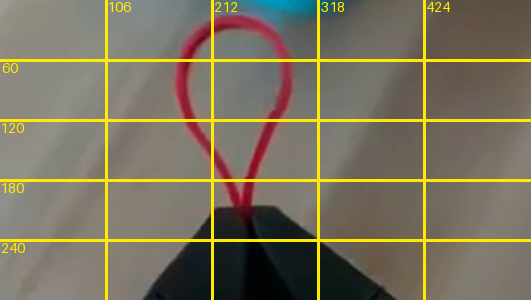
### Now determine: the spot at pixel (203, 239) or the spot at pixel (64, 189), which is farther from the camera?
The spot at pixel (64, 189).

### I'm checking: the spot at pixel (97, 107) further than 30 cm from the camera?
No.

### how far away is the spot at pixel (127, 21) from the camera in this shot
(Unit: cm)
Roughly 23.2 cm.

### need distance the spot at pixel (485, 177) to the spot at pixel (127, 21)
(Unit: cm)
Roughly 12.9 cm.

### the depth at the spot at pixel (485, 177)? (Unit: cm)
Roughly 21.4 cm.

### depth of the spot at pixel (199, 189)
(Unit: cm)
Roughly 21.4 cm.

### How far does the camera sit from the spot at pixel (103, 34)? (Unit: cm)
Roughly 23.1 cm.

